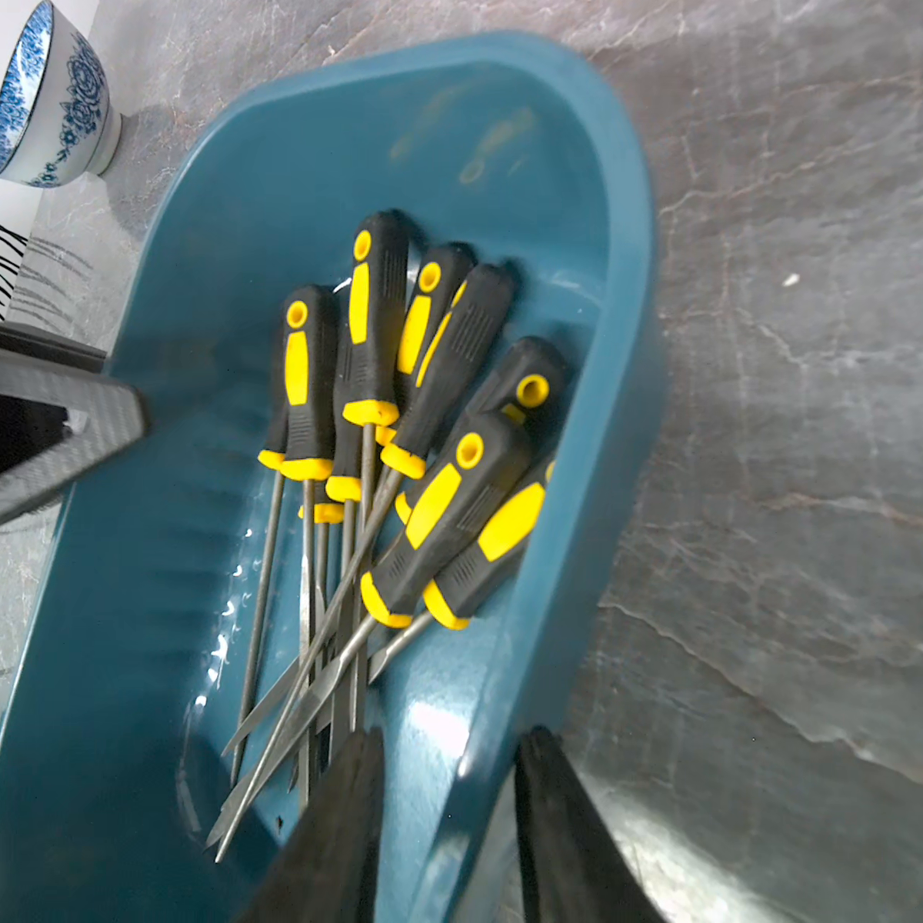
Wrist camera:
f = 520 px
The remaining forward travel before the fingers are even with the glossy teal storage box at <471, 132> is 7 centimeters.
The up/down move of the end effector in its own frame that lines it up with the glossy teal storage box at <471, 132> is 10 centimeters up.
